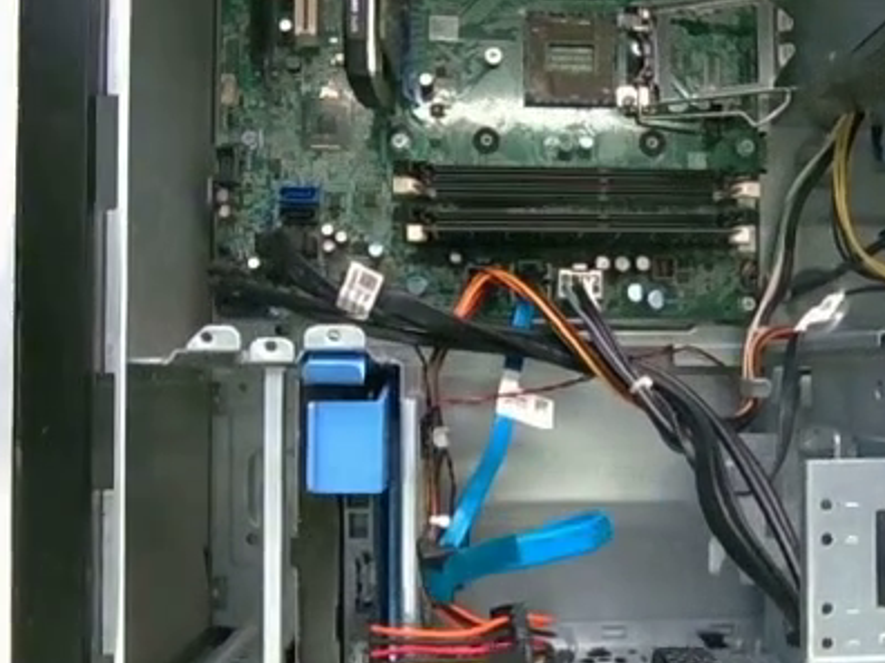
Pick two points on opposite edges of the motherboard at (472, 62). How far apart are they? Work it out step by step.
True size ≈ 24.5 cm
Edges: (220, 62), (776, 62)
Size in pixels = 776 − 220 = 556 px
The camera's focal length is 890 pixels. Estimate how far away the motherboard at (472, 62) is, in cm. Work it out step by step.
Distance = focal length × true size ÷ size in pixels = 890 × 24.5 ÷ 556 = 39.2 cm
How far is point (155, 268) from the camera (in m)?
0.323
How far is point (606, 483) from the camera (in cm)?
41.7
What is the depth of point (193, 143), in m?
0.369
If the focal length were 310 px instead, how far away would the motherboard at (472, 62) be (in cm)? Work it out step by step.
Distance = focal length × true size ÷ size in pixels = 310 × 24.5 ÷ 556 = 13.7 cm
